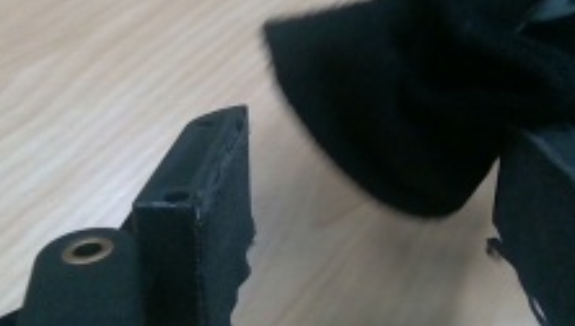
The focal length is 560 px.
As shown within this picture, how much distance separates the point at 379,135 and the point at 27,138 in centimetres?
13.7

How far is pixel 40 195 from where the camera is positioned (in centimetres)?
18.6

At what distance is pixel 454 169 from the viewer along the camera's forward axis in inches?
4.79

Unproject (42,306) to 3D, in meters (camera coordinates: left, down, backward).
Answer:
(0.026, 0.015, -0.063)

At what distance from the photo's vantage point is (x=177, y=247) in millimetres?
77

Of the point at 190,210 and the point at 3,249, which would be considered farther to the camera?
the point at 3,249

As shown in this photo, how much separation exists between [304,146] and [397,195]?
0.093 metres

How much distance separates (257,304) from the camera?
0.171m

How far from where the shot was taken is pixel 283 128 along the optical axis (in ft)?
0.742

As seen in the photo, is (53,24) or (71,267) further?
(53,24)

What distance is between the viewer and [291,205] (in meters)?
0.199

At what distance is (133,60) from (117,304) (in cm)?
19.2

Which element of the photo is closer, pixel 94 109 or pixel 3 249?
pixel 3 249

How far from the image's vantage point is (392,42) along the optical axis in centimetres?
11.4

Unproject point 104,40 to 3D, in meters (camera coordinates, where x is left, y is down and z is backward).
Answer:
(0.079, -0.053, -0.246)

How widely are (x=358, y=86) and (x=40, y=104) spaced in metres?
0.144

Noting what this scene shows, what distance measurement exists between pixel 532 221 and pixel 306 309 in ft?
0.314

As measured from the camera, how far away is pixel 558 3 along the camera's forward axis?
3.76 inches

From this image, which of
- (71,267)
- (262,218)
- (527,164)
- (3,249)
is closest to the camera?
(71,267)

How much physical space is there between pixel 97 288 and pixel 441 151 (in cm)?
8.1

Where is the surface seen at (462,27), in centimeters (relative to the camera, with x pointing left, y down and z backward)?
(-3.0, -2.3, -9.3)

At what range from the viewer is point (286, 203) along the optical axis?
20.0cm

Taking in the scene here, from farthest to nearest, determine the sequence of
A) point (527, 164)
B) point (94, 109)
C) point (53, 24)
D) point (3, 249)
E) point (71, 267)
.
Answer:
point (53, 24), point (94, 109), point (3, 249), point (527, 164), point (71, 267)
